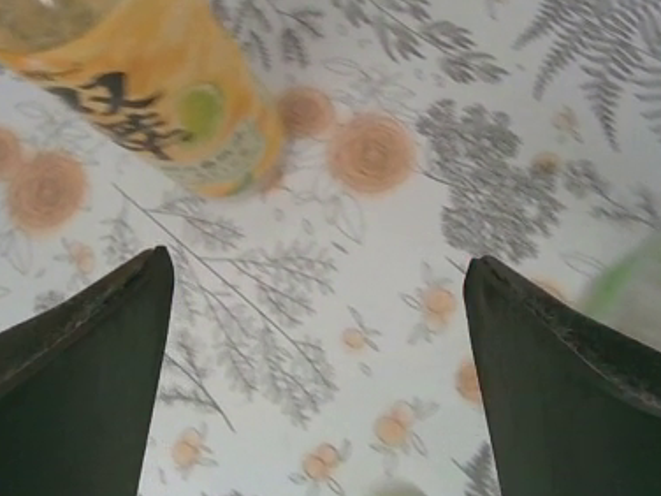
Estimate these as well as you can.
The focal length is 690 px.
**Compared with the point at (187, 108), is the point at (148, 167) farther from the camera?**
yes

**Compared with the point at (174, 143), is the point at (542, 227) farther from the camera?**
yes

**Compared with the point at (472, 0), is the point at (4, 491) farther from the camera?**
no

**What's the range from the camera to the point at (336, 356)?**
32.2cm

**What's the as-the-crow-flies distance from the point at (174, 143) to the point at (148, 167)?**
10.9cm

